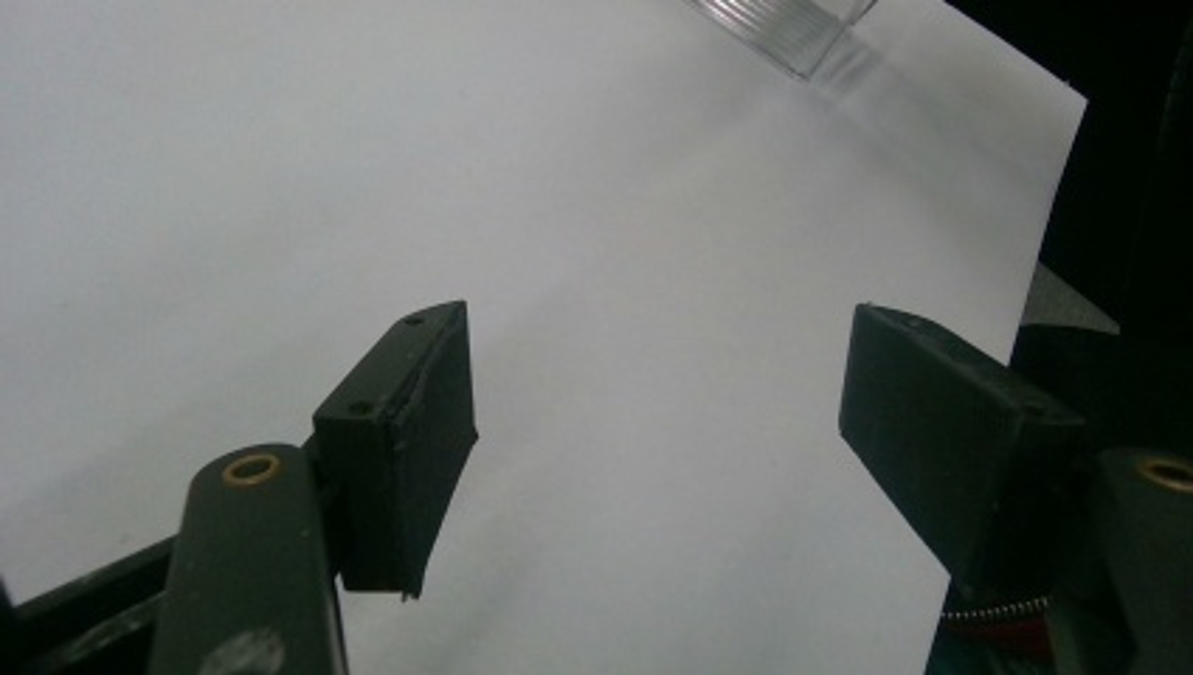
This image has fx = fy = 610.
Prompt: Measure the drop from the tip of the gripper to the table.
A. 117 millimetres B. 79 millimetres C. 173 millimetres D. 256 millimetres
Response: B. 79 millimetres

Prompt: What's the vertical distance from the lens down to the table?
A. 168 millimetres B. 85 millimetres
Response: A. 168 millimetres

